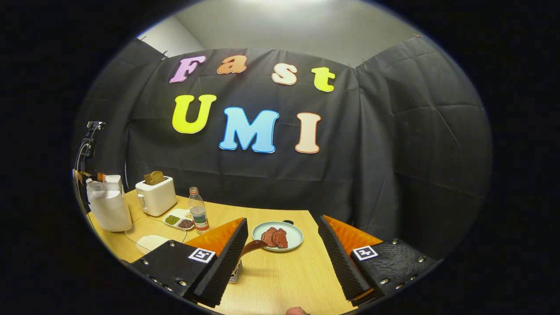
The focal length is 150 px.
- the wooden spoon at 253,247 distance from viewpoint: 23 centimetres.
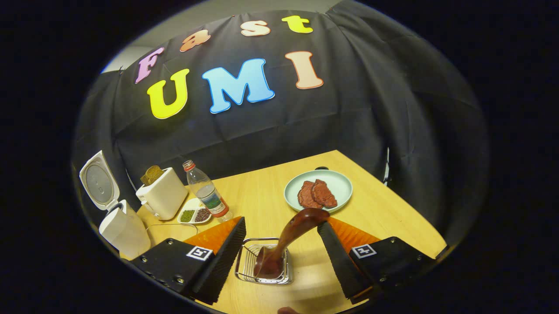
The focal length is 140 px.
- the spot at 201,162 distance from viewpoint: 75 centimetres.
